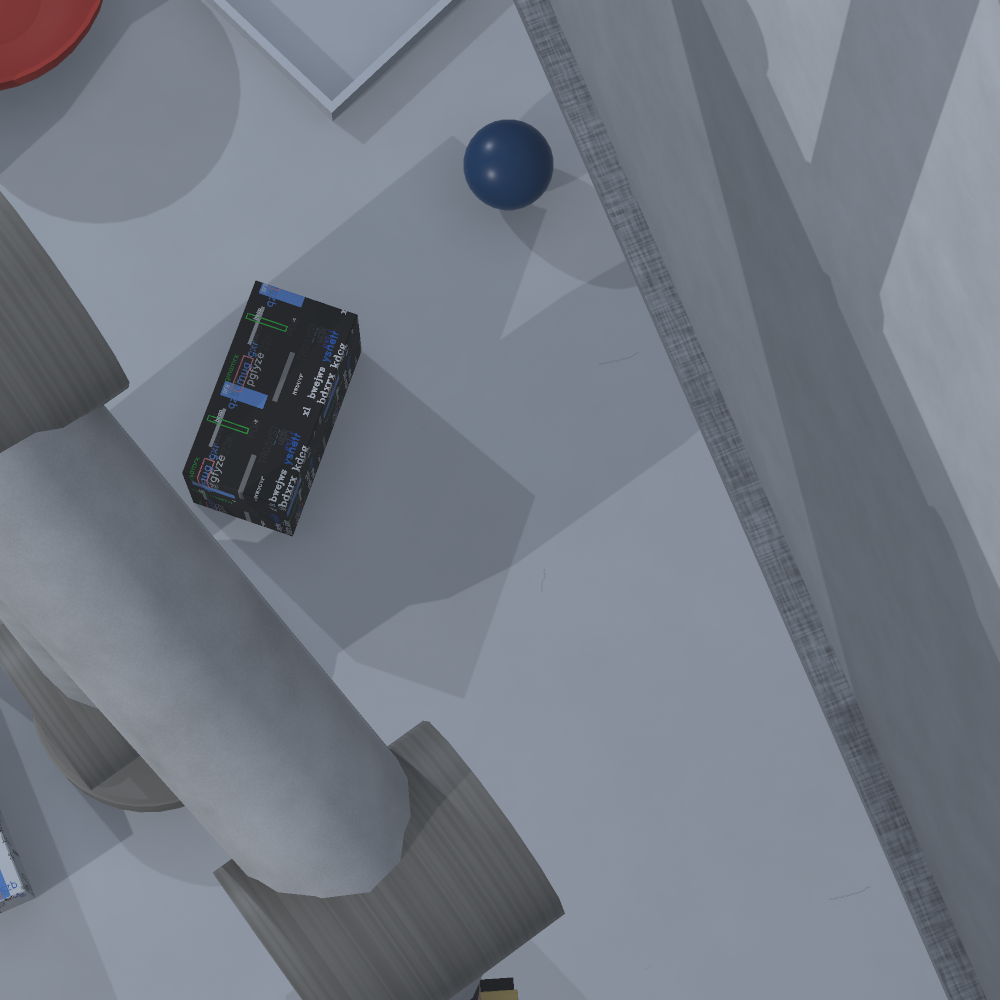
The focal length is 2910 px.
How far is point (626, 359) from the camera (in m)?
1.828
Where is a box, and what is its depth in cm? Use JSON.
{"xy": [273, 408], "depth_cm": 173.5}
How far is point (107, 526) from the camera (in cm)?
112.8
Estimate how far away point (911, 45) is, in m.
1.621
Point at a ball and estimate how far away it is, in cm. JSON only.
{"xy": [508, 164], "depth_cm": 179.8}
